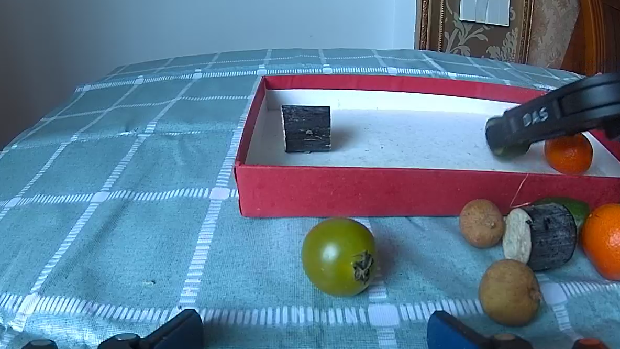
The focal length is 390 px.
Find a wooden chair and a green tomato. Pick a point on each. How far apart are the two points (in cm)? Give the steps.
Wooden chair: at (605, 15), depth ≈ 89.3 cm
Green tomato: at (339, 257), depth ≈ 16.1 cm
Offset across the image ≈ 117.3 cm
Depth offset = 89.3 - 16.1 = 73.2 cm
Distance = √(offset across the image² + depth offset²) = √(117.3² + 73.2²) = 138.3 cm
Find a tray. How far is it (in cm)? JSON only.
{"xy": [379, 196], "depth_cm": 21.5}
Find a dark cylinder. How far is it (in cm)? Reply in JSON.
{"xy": [544, 237], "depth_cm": 16.9}
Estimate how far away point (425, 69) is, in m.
0.552
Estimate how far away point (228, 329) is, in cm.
16.1
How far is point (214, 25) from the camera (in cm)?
76.9
